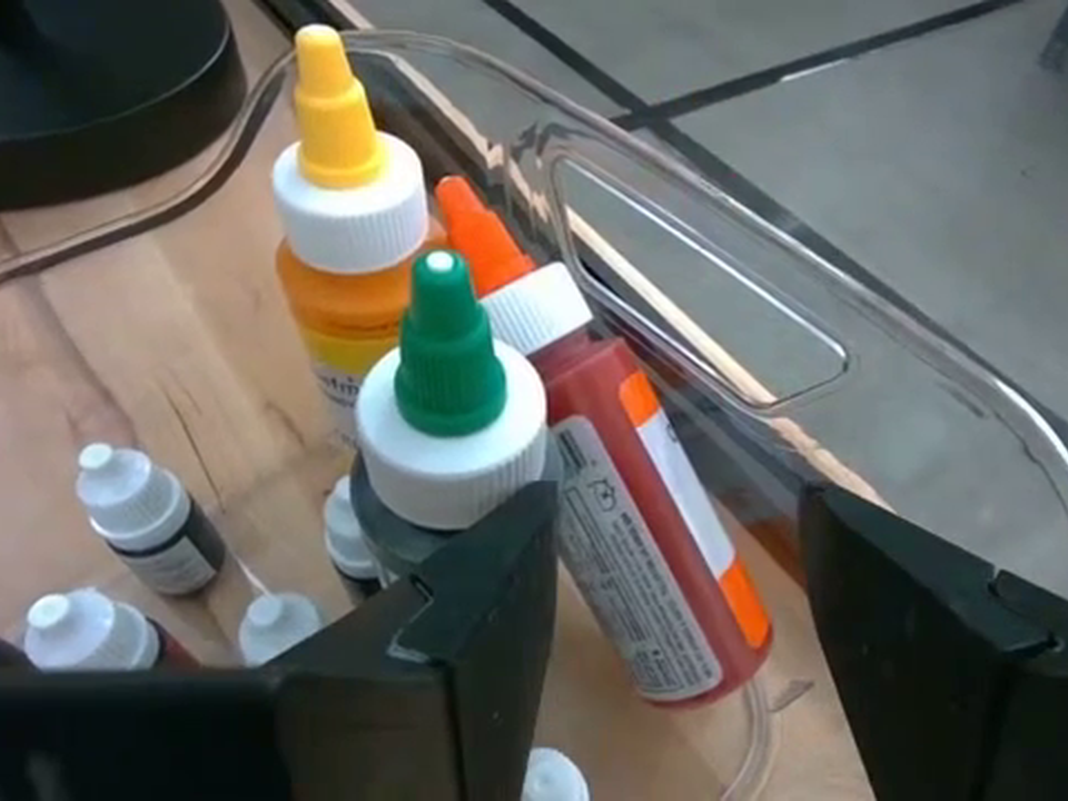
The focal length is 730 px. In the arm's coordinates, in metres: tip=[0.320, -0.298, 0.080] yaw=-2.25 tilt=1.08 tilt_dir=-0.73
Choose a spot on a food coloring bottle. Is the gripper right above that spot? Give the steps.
Food coloring bottle: pixel (666, 588)
Going straight down, the gripper lands at: (670, 602)
Offset right in the picture ≈ 0.000 m
Offset up in the picture ≈ 0.002 m
Picture right, in the arm's axes = (cos(yaw), sin(yaw)) = (cos(-2.25), sin(-2.25)) = (-0.628, -0.778)
Picture up, in the arm's axes = (-sin(yaw), cos(yaw)) = (0.778, -0.628)
Move = offset right × picture right + offset up × picture up = 0.000 × (-0.628, -0.778) + 0.002 × (0.778, -0.628) = (0.002, -0.001) m
Target = tip + move = (0.320, -0.298) + (0.002, -0.001) = (0.322, -0.299) m
Distance to move = √(0.002² + (-0.001)²) = 0.002 m
Lined up (within 0.02 m)? 0.002 < 0.02, so yes
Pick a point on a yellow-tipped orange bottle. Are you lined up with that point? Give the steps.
Yellow-tipped orange bottle: pixel (350, 188)
Going straight down, the gripper lands at: (670, 602)
Offset right in the picture ≈ -0.062 m
Offset up in the picture ≈ 0.054 m
Picture right, in the arm's axes = (cos(yaw), sin(yaw)) = (cos(-2.25), sin(-2.25)) = (-0.628, -0.778)
Picture up, in the arm's axes = (-sin(yaw), cos(yaw)) = (0.778, -0.628)
Move = offset right × picture right + offset up × picture up = -0.062 × (-0.628, -0.778) + 0.054 × (0.778, -0.628) = (0.081, 0.014) m
Target = tip + move = (0.320, -0.298) + (0.081, 0.014) = (0.401, -0.284) m
Distance to move = √(0.081² + 0.014²) = 0.082 m
Lined up (within 0.02 m)? 0.082 ≥ 0.02, so no
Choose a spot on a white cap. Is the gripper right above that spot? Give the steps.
White cap: pixel (87, 633)
Going straight down, the gripper lands at: (670, 602)
Offset right in the picture ≈ -0.107 m
Offset up in the picture ≈ -0.004 m
Picture right, in the arm's axes = (cos(yaw), sin(yaw)) = (cos(-2.25), sin(-2.25)) = (-0.628, -0.778)
Picture up, in the arm's axes = (-sin(yaw), cos(yaw)) = (0.778, -0.628)
Move = offset right × picture right + offset up × picture up = -0.107 × (-0.628, -0.778) + (-0.004) × (0.778, -0.628) = (0.064, 0.086) m
Target = tip + move = (0.320, -0.298) + (0.064, 0.086) = (0.384, -0.212) m
Distance to move = √(0.064² + 0.086²) = 0.107 m
Lined up (within 0.02 m)? 0.107 ≥ 0.02, so no
